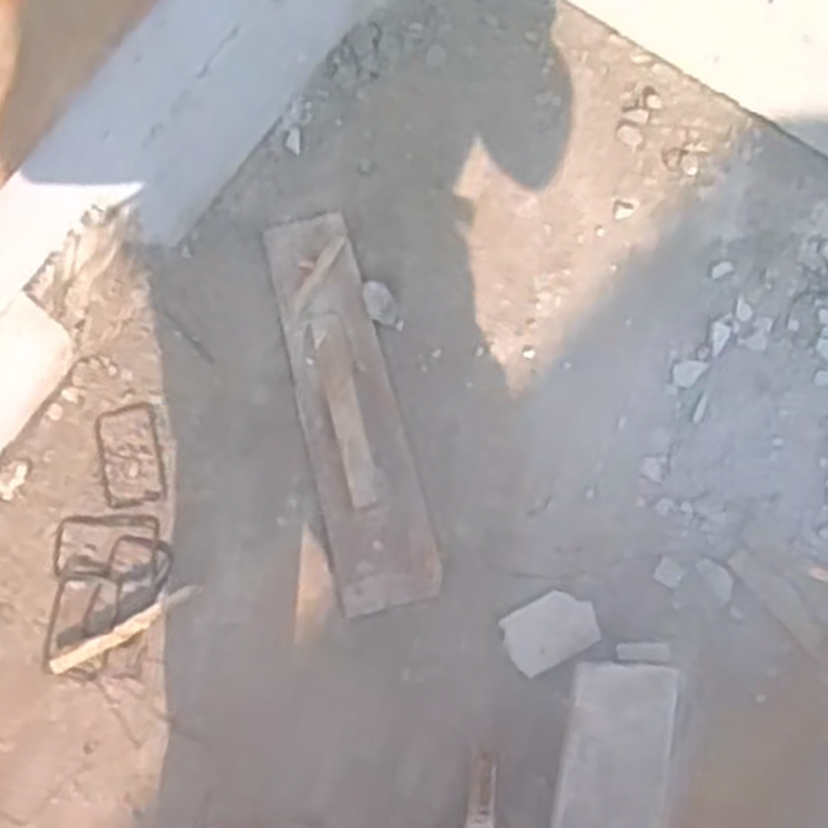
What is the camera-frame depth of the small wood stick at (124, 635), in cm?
125.7
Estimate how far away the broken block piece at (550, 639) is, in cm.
127.1
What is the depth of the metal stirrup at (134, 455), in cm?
133.9
